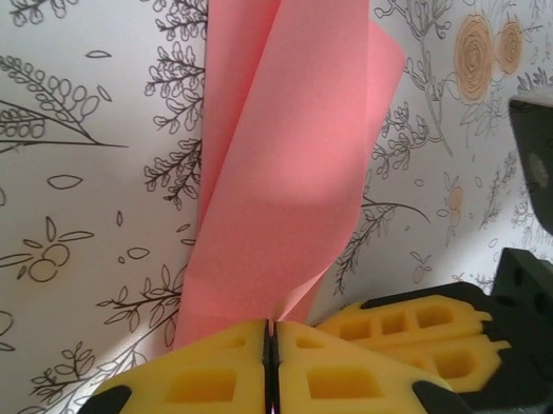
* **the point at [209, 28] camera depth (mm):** 98
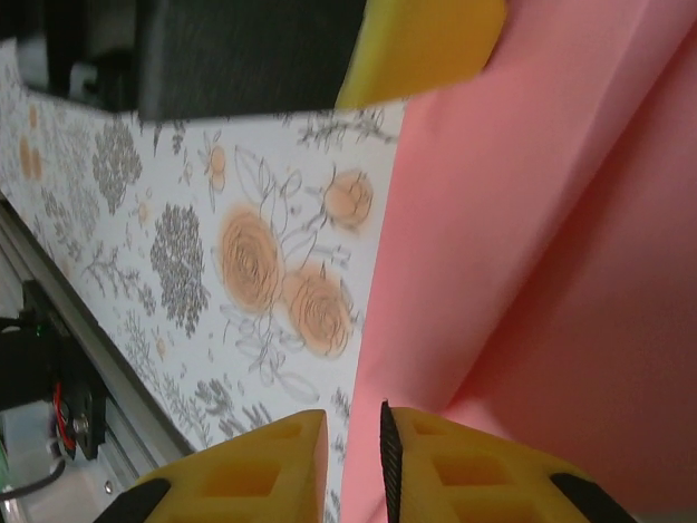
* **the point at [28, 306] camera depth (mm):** 421
